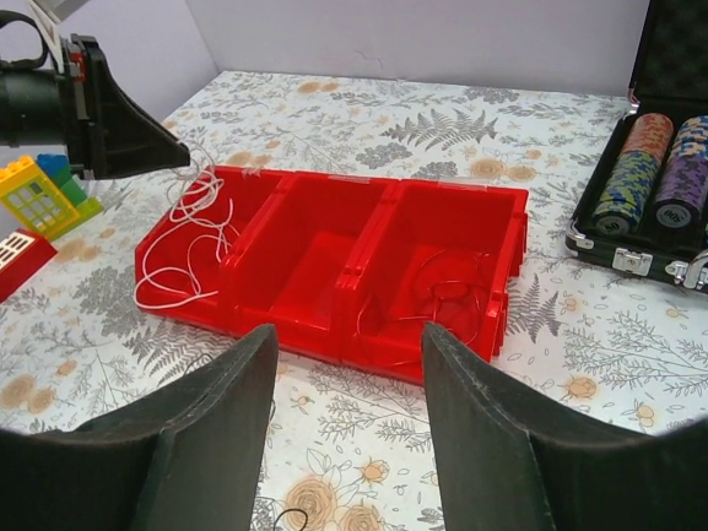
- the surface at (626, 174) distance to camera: 45.0cm.
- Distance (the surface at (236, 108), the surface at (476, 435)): 83.8cm.
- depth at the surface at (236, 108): 83.3cm.
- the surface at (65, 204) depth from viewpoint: 67.2cm.
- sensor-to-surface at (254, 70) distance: 92.0cm.
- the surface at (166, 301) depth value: 48.1cm.
